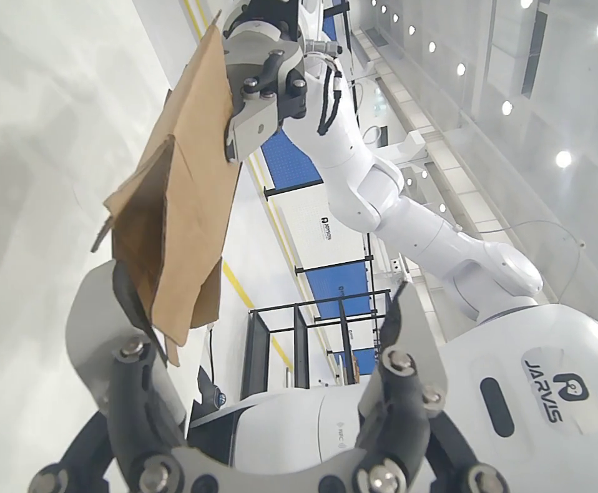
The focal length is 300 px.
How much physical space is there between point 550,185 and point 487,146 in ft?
4.013

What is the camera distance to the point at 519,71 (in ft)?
13.387

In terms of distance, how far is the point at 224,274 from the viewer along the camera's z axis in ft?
6.892

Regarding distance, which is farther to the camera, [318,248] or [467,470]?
[318,248]

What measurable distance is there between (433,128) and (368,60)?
5.945ft

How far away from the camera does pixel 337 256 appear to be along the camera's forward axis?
4.131 meters

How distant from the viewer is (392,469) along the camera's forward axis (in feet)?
0.185

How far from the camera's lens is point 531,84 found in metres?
3.991

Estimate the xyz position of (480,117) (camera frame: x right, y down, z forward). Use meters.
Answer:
(2.787, -1.971, 4.914)

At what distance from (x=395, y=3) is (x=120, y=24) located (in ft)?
23.666

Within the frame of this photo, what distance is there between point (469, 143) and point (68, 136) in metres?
5.986

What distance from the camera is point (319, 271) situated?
403.9cm

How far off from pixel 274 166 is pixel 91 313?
140.62 inches

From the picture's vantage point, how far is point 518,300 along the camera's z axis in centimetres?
49.1

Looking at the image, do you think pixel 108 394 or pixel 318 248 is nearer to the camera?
pixel 108 394

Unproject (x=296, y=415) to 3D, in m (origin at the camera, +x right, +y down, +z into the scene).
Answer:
(-0.003, 0.298, 0.500)

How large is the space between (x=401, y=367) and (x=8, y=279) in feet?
0.883

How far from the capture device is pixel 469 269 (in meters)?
0.549

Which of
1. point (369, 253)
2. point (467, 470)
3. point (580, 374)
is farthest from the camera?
point (369, 253)

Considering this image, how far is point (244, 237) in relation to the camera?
2.688 m

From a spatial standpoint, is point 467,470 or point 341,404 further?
point 341,404

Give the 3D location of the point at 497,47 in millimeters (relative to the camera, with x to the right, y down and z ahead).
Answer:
(2667, -2667, 4293)

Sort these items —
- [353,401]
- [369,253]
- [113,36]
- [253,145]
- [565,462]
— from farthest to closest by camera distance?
[369,253] → [353,401] → [113,36] → [565,462] → [253,145]
